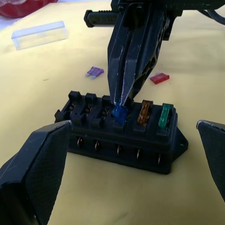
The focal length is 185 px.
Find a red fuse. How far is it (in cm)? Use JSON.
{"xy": [159, 78], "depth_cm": 21.9}
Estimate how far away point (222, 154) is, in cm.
8.0
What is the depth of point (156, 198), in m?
0.124
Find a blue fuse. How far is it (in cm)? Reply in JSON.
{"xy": [119, 113], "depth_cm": 13.3}
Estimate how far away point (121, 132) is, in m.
0.131
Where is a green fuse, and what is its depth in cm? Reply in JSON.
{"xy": [165, 115], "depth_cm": 12.6}
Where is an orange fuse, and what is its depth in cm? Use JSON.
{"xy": [144, 112], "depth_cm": 13.0}
